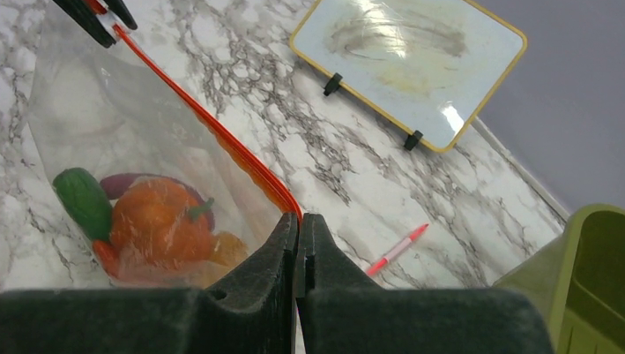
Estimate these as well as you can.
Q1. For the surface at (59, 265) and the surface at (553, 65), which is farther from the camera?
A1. surface at (553, 65)

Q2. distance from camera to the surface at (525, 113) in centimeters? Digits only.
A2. 63.2

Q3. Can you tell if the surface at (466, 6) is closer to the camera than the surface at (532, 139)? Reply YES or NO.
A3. YES

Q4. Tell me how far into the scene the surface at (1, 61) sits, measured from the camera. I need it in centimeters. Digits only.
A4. 45.0

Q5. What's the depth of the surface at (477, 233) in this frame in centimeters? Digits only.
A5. 52.1

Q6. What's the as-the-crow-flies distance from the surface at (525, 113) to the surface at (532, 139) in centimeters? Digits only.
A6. 4.7

